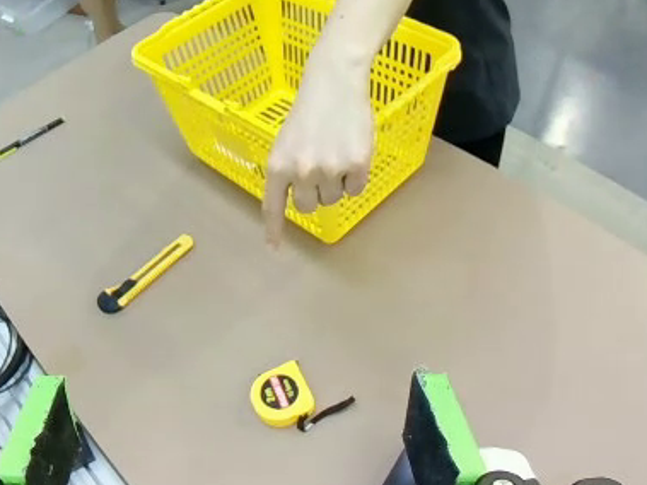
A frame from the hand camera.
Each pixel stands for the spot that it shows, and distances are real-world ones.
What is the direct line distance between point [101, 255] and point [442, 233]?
About 0.437 meters.

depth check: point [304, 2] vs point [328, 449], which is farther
Point [304, 2] is the farther one.

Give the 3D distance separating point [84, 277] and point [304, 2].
I'd say 0.476 meters.

